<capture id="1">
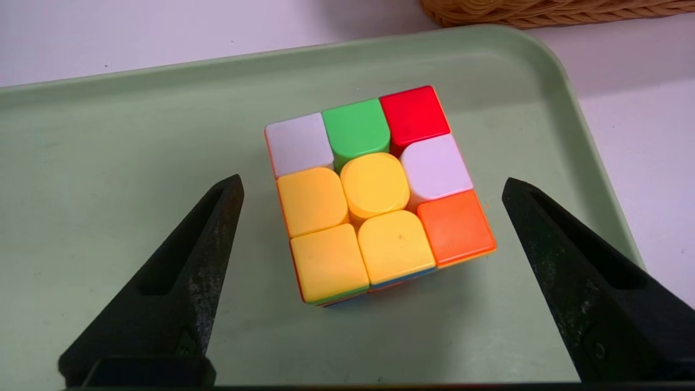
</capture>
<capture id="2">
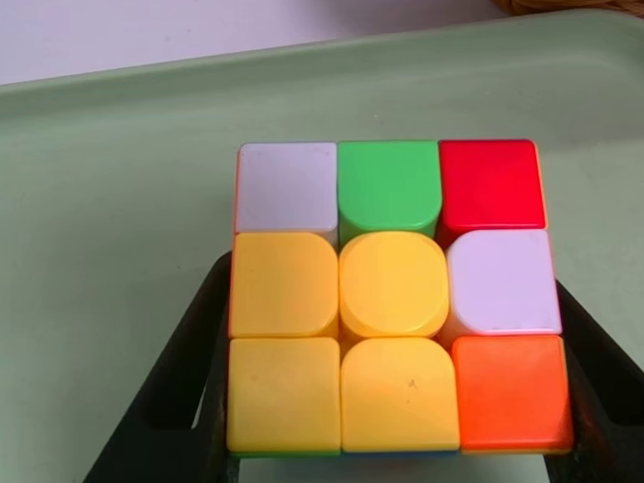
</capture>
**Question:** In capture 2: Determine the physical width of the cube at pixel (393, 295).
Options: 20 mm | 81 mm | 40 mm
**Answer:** 20 mm

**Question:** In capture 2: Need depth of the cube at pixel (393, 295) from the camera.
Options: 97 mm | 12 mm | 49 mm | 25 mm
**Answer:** 97 mm

